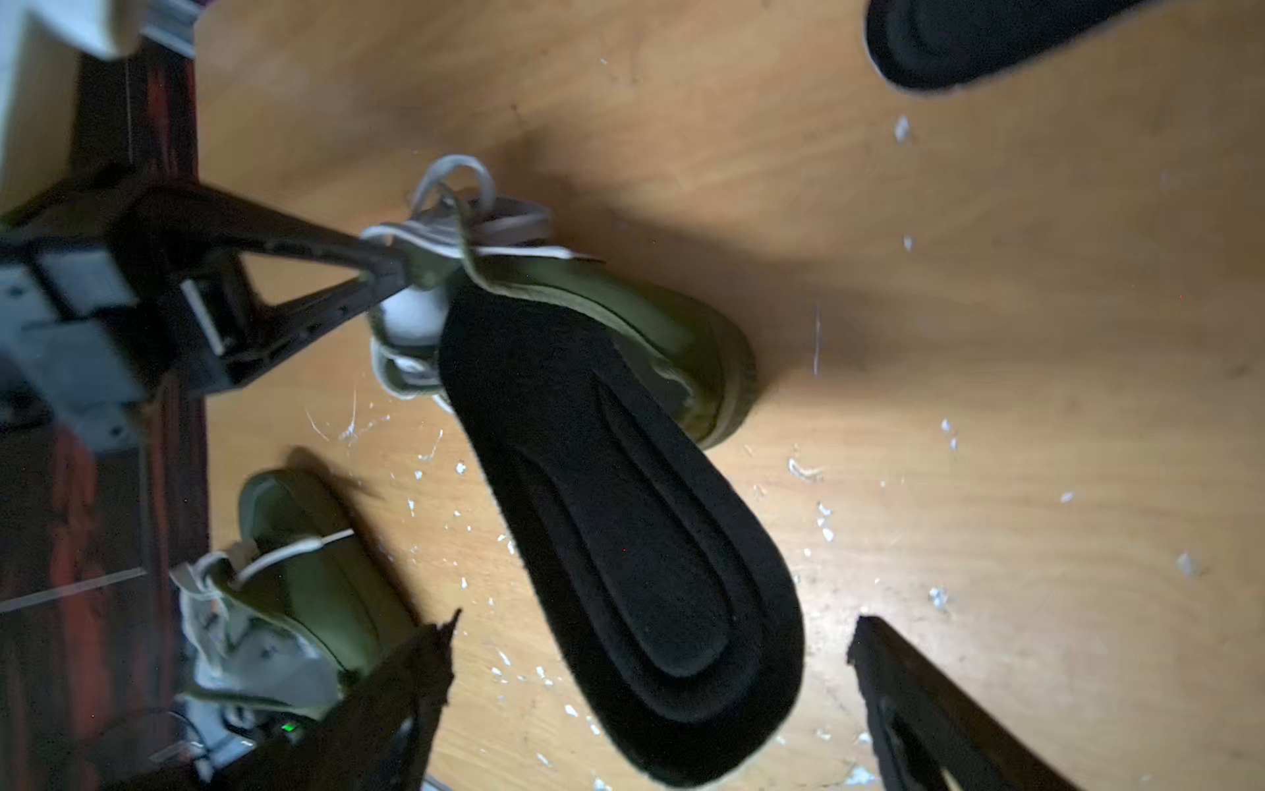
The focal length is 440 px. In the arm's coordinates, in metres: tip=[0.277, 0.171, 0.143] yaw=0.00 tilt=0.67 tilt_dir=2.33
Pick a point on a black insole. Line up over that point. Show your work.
Black insole: pixel (661, 578)
Going straight down, the gripper lands at: (691, 592)
Gap right in the picture ≈ -0.010 m
Gap up in the picture ≈ 0.001 m
Picture right, in the arm's axes = (cos(yaw), sin(yaw)) = (cos(0.00), sin(0.00)) = (1.000, 0.000)
Picture up, in the arm's axes = (-sin(yaw), cos(yaw)) = (0.000, 1.000)
Move = gap right × picture right + gap up × picture up = -0.010 × (1.000, 0.000) + 0.001 × (0.000, 1.000) = (-0.010, 0.001) m
Goal = tip + move = (0.277, 0.171) + (-0.010, 0.001) = (0.267, 0.172) m
Length of the move = √((-0.010)² + 0.001²) = 0.010 m
Lined up already (within 0.02 m)? 0.010 < 0.02, so yes
